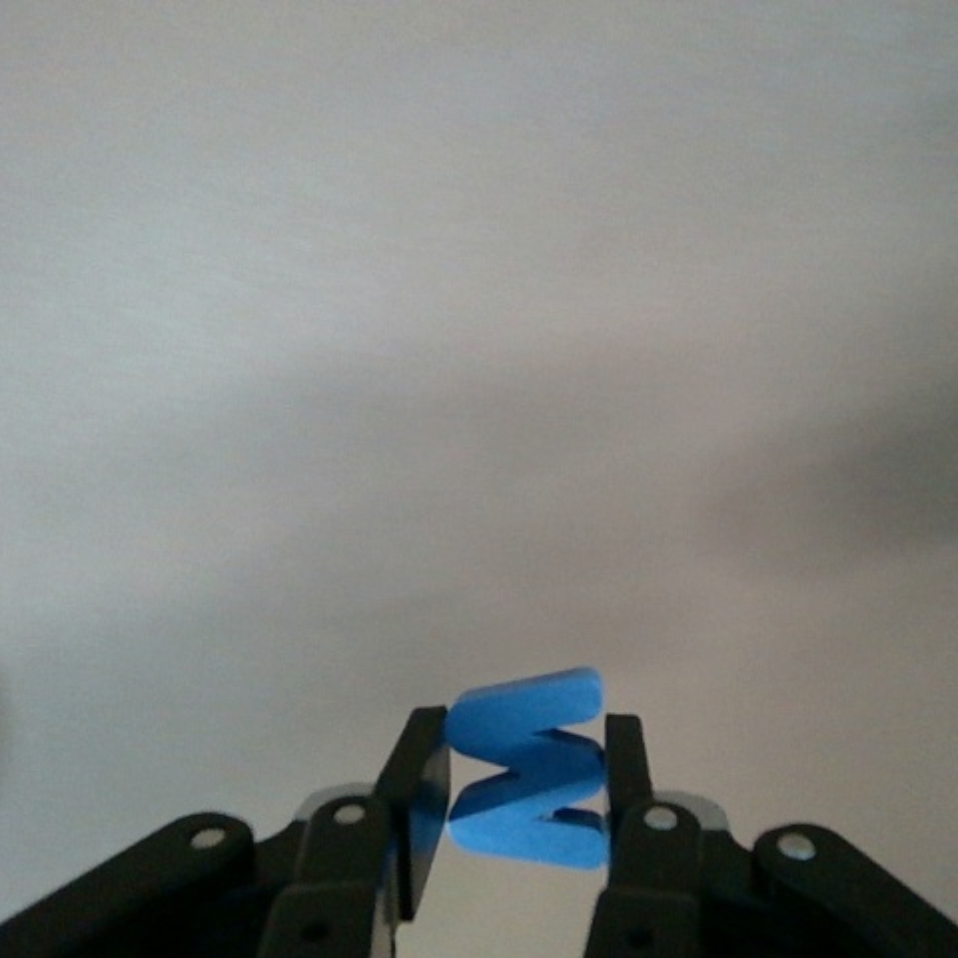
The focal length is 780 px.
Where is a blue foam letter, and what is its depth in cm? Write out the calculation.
Pixel: (525, 795)
Opposite edges: (523, 678), (527, 860)
Size in the image = √((527 - 523)² + (860 - 678)²) = 182 px
True size ≈ 3.5 cm
Depth = focal length · true size / size in the image = 780 · 3.5 / 182 = 15.0 cm
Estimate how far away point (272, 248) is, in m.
0.25
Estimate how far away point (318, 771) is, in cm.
32.7
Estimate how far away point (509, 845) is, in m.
0.15
